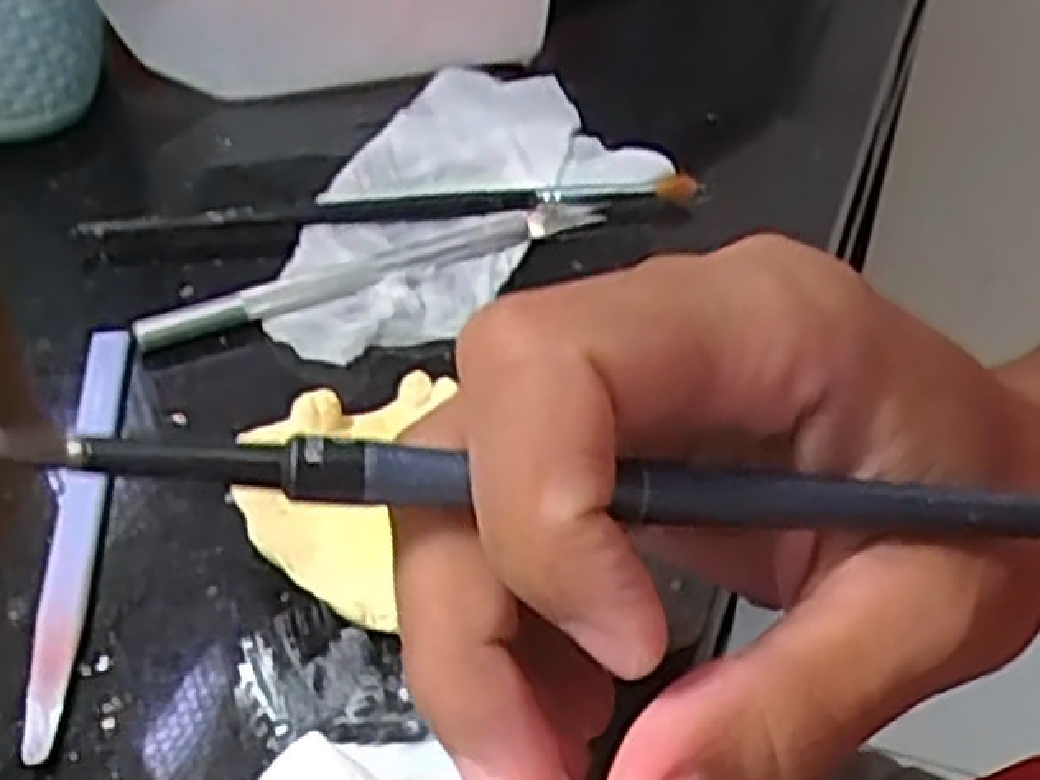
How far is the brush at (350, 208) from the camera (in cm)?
36.3
